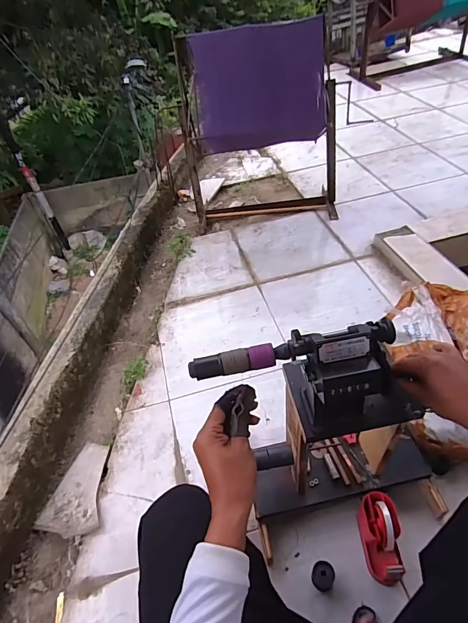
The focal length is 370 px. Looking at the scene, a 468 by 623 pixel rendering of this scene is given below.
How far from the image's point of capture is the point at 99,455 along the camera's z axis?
3.380 feet

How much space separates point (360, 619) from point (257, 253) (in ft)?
3.894

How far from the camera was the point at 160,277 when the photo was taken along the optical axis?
1.587 metres

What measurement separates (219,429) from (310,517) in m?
0.524

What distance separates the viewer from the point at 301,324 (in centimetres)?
128.1

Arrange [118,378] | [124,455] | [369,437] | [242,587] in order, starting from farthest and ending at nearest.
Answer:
[118,378]
[124,455]
[369,437]
[242,587]

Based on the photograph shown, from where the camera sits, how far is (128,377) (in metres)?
1.213

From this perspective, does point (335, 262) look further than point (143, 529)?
Yes

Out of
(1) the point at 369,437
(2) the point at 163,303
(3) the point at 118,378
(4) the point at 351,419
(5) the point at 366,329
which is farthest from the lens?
(2) the point at 163,303

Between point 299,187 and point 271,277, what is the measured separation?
0.743 metres

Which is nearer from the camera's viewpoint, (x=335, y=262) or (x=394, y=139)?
(x=335, y=262)

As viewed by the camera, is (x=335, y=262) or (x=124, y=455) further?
(x=335, y=262)

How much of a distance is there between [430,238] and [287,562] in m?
1.229

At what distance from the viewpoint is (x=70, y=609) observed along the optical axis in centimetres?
78.4

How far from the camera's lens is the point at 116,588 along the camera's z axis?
31.91 inches

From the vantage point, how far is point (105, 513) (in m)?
0.911

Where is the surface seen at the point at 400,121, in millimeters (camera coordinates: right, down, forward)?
(1082, -1232, 2431)

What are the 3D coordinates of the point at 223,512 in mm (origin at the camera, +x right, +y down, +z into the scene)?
(-12, 238, 445)

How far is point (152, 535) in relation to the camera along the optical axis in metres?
0.615

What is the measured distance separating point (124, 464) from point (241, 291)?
2.373ft

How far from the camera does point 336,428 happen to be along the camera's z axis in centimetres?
60.4

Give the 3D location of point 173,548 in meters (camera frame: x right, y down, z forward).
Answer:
(-0.098, 0.386, 0.610)

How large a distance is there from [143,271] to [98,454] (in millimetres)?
813
